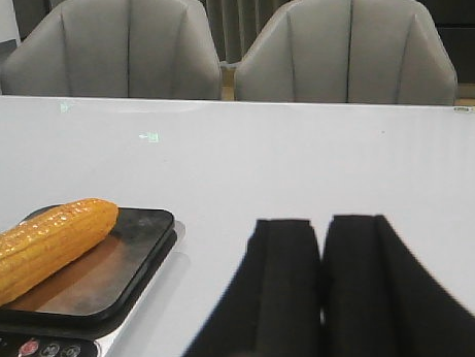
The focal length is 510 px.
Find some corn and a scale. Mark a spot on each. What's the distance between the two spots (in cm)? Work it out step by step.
Corn: pixel (22, 256), depth ≈ 35.2 cm
Scale: pixel (59, 330), depth ≈ 34.6 cm
Offset in the image plane ≈ 5.6 cm
Depth offset = 35.2 - 34.6 = 0.6 cm
Total distance = √(offset in the image plane² + depth offset²) = √(5.6² + 0.6²) = 5.6 cm
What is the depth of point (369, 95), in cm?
115.5
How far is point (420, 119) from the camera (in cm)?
80.6
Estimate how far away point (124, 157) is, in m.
0.68
